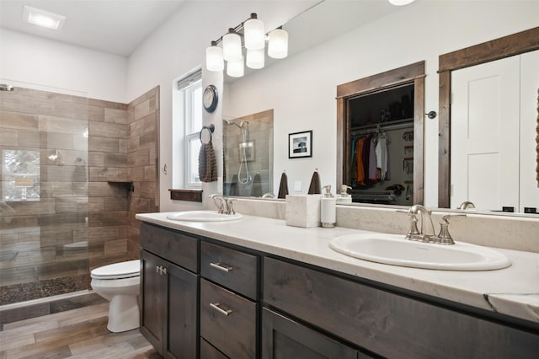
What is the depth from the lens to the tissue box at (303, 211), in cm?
146.5
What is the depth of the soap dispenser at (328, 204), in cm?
145.0
